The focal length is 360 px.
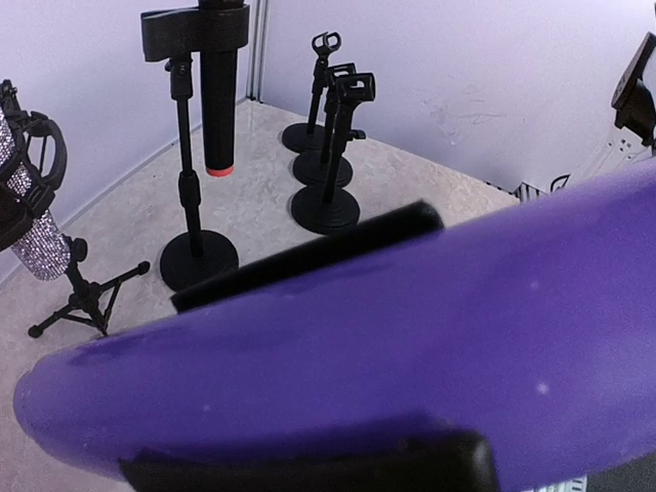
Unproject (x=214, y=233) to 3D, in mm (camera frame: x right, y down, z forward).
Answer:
(-163, -19, 501)

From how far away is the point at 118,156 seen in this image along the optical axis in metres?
0.56

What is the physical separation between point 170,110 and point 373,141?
446 millimetres

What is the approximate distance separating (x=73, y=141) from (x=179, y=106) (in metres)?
0.30

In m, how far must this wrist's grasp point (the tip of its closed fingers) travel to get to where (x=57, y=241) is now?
0.22

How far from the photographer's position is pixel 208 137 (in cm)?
34.8

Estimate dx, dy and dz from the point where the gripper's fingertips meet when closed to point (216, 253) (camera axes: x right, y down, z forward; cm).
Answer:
(-15.3, -4.1, 38.0)

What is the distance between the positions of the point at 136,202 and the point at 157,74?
0.25m

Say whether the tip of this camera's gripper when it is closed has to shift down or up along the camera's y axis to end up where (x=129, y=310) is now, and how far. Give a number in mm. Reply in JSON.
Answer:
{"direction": "down", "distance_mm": 29}

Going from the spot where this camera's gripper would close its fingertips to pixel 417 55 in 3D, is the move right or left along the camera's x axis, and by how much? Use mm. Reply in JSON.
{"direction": "right", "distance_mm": 195}

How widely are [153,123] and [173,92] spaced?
1.256 feet

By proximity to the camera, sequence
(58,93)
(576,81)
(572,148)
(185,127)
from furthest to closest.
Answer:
(572,148), (576,81), (58,93), (185,127)

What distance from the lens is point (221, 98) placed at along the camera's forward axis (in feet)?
1.05

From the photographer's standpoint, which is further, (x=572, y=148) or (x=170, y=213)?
(x=572, y=148)

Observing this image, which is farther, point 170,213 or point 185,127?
point 170,213

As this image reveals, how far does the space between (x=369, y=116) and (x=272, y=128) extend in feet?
0.83

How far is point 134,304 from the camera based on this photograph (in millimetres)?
413

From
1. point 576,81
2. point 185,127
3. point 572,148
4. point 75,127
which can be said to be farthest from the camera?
point 572,148

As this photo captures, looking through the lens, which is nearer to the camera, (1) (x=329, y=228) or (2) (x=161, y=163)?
(1) (x=329, y=228)

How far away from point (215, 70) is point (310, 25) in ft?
1.93

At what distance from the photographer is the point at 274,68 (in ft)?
2.84

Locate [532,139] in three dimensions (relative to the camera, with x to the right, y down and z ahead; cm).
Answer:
(46.7, -24.5, 71.8)

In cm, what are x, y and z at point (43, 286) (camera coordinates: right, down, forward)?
(-40.0, 5.6, 39.6)

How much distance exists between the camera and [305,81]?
858 millimetres

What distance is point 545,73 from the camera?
0.61 m

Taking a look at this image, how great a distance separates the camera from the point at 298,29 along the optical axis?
770 mm

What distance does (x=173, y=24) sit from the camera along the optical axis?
0.796ft
